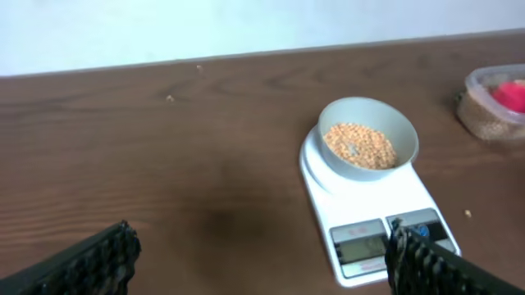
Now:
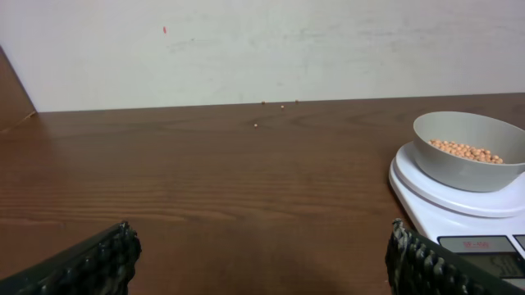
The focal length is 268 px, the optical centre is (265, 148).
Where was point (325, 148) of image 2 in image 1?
[242, 125]
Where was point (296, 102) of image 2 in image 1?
[213, 57]
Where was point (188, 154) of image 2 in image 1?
[94, 146]
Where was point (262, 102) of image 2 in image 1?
[176, 60]
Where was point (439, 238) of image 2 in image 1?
[331, 230]
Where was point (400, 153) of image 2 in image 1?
[310, 138]
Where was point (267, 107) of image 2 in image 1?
[181, 68]
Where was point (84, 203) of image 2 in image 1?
out of view
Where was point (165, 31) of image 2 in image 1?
out of view
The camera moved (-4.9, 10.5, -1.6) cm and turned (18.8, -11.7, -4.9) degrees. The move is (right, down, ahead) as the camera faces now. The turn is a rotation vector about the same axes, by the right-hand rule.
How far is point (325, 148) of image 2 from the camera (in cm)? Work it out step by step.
Same point in image 1: (242, 125)
Lens distortion: small
With the camera's turn undone = (242, 125) rotated by (-18.8, 11.7, 4.9) degrees = (296, 215)
Parallax in y = 215 - 148 = 67 px
Pixels from centre = 215 - 148 = 67 px
Depth = (focal length * move down - pixels from centre * move ahead) / parallax = (268 * 10.5 - 67 * (-1.6)) / 67 = (2814 - (-107.2)) / 67 = 2921.2 / 67 = 43.6 cm
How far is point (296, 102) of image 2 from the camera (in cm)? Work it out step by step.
Same point in image 1: (213, 57)
Lens distortion: small
With the camera's turn undone = (213, 57) rotated by (-18.8, 11.7, 4.9) degrees = (274, 148)
Parallax in y = 148 - 102 = 46 px
Pixels from centre = 148 - 148 = 0 px
Depth = (focal length * move down - pixels from centre * move ahead) / parallax = (268 * 10.5 - 0 * (-1.6)) / 46 = (2814 - 0) / 46 = 2814 / 46 = 61.2 cm
